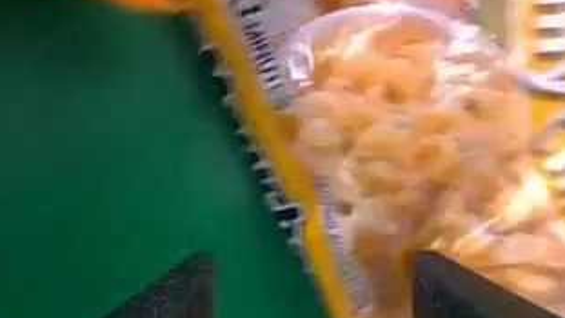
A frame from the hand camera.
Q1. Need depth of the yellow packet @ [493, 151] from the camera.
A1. around 0.106 metres

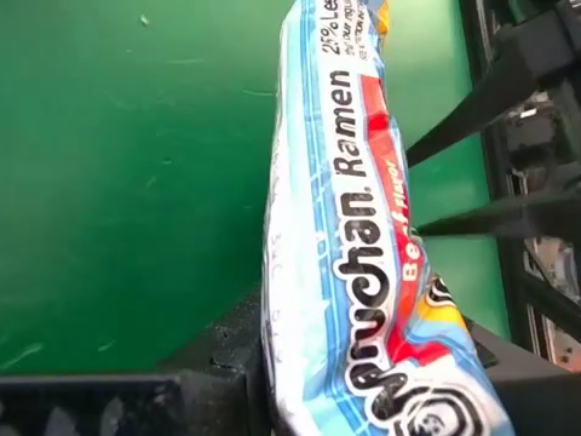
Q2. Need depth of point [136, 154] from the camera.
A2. around 0.119 metres

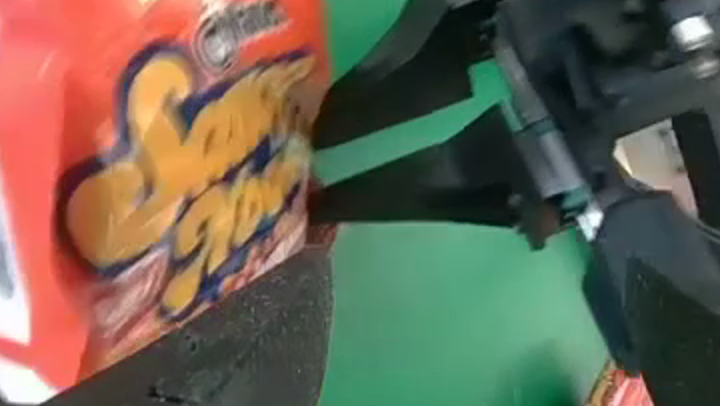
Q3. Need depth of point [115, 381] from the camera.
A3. around 0.066 metres

